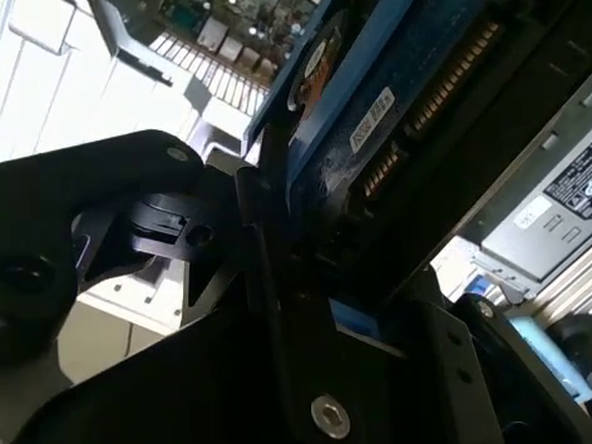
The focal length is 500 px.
Question: Depth order question: does the surface at x=301, y=360 come after the surface at x=154, y=181 going away from the camera? Write 1 for yes and 0 for no.
Answer: 0

Question: Depth order question: does the surface at x=191, y=54 come after the surface at x=511, y=72 going away from the camera? Write 1 for yes and 0 for no.
Answer: 1

Question: Depth order question: does the surface at x=299, y=173 come after the surface at x=98, y=192 going away from the camera? Write 1 for yes and 0 for no.
Answer: 1

Question: How far does the surface at x=191, y=54 sit from the surface at x=509, y=274, in cm? Just the number.
Answer: 30

Question: Depth reading at the surface at x=509, y=274, in cm? Just the number.
Answer: 38

Question: Can you measure the surface at x=154, y=181 to the surface at x=511, y=72, in cm? Just the number.
Answer: 7

